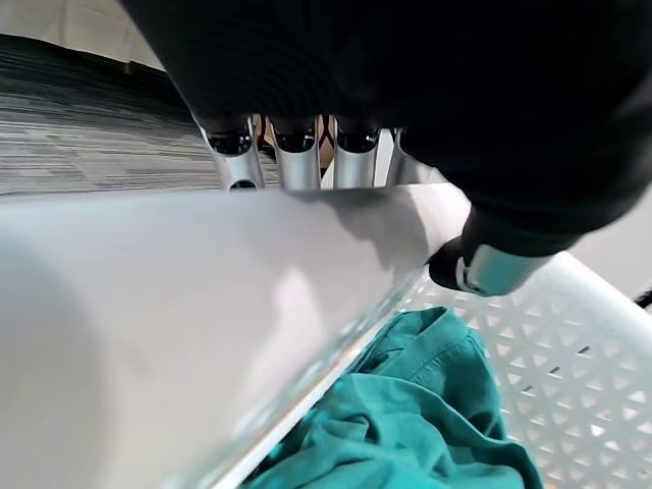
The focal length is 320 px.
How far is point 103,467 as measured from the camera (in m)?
0.036

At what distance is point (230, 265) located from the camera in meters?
0.051

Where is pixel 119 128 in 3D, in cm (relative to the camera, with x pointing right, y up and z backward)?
(-60.7, 37.9, -90.3)

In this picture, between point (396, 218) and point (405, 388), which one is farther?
point (405, 388)

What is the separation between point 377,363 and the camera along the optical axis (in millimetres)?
182

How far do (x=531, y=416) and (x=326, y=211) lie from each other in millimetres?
190

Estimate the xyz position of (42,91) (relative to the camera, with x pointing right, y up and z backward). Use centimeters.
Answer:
(-77.4, 45.5, -83.5)

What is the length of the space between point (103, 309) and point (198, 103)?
0.048 meters

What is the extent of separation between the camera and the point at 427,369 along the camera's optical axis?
0.175 metres

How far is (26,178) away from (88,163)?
0.466ft

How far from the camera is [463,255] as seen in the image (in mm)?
92

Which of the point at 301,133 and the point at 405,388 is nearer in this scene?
the point at 301,133

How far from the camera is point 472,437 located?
0.542 feet

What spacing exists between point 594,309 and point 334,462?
149 mm

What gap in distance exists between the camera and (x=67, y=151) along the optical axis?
74.3 cm

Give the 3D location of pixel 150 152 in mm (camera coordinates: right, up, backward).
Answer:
(-523, 314, -909)

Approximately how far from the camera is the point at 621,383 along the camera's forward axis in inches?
6.31

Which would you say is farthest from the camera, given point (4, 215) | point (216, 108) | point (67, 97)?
point (67, 97)

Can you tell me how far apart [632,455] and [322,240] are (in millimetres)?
205

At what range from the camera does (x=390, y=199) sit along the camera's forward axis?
0.090 m

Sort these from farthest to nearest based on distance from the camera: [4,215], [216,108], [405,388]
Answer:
1. [405,388]
2. [216,108]
3. [4,215]

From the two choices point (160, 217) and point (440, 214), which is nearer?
point (160, 217)

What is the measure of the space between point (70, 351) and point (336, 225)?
1.93 inches
